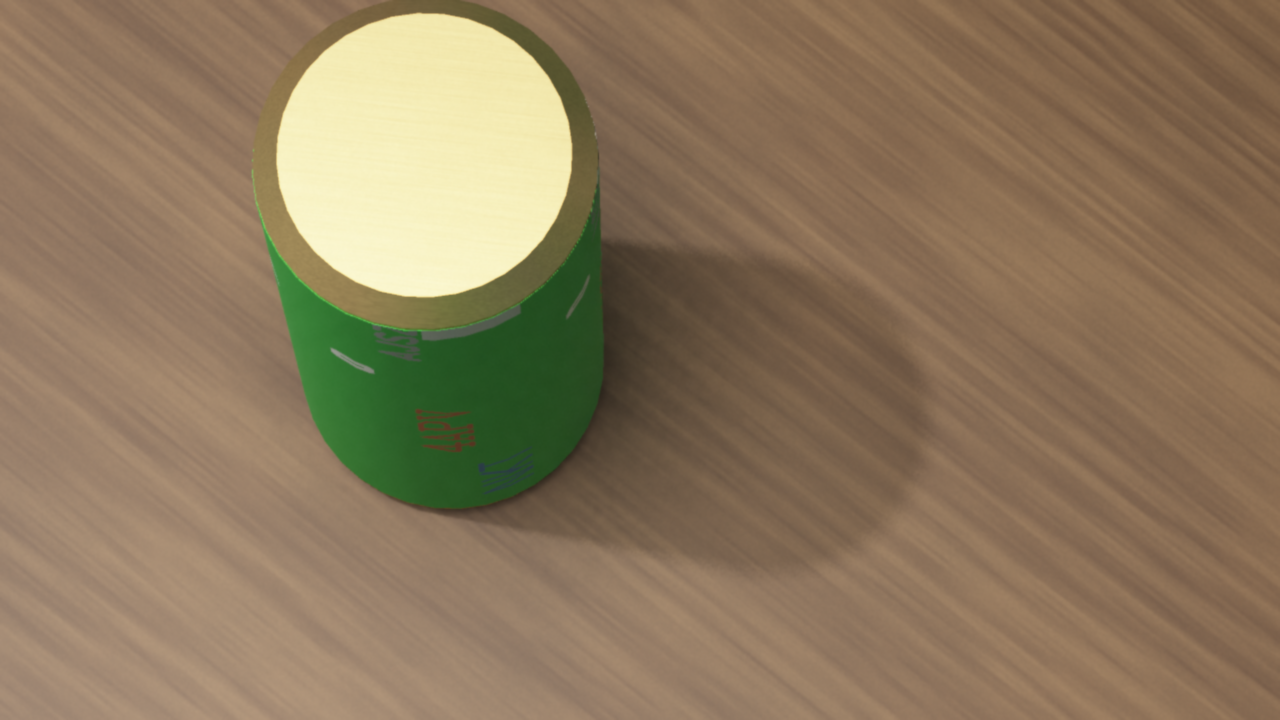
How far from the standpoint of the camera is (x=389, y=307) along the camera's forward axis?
804 mm

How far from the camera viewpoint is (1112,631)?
927 mm

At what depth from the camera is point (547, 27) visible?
3.129 feet

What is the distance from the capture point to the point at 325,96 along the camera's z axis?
810 millimetres

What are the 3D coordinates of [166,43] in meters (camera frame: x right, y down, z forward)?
(-0.085, -0.057, 0.953)

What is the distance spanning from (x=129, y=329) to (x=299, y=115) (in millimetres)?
139

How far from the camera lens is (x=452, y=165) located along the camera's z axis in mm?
808

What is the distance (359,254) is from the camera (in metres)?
0.80

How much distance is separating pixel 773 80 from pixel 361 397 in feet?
0.42

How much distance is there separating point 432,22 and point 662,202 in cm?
13.9

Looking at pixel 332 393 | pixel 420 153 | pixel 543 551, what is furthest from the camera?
pixel 543 551

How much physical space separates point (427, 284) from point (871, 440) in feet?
0.50

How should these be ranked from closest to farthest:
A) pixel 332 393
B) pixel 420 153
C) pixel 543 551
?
1. pixel 420 153
2. pixel 332 393
3. pixel 543 551

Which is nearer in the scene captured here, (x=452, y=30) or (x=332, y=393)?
(x=452, y=30)

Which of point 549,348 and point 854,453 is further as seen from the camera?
point 854,453

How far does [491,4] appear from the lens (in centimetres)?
95.5

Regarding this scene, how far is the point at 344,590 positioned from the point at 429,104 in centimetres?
14.4

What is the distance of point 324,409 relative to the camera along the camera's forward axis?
89.6 centimetres

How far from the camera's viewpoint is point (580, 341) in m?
0.87

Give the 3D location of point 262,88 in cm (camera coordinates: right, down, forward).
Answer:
(-6.8, -4.9, 95.1)

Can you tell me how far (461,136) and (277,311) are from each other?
139mm

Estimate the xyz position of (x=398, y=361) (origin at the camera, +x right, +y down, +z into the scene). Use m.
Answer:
(-0.038, 0.000, 0.827)

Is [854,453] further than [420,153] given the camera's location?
Yes
